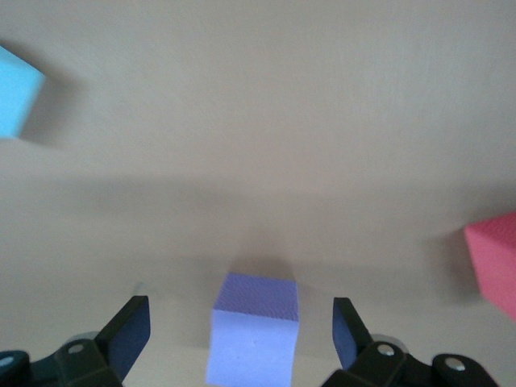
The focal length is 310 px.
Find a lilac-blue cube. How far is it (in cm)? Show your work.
Location: (254, 327)
Edge pixels: (211, 327), (297, 336)
Size in pixels = √((297 − 211)² + (336 − 327)²) = 86 px
Actual size ≈ 5.6 cm
Distance = focal length × actual size ÷ size in pixels = 310 × 5.6 ÷ 86 = 20.2 cm
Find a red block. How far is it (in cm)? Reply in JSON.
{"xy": [494, 258], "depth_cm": 21.0}
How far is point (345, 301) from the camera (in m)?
0.143
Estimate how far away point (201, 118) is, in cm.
23.9
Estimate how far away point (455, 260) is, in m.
0.242
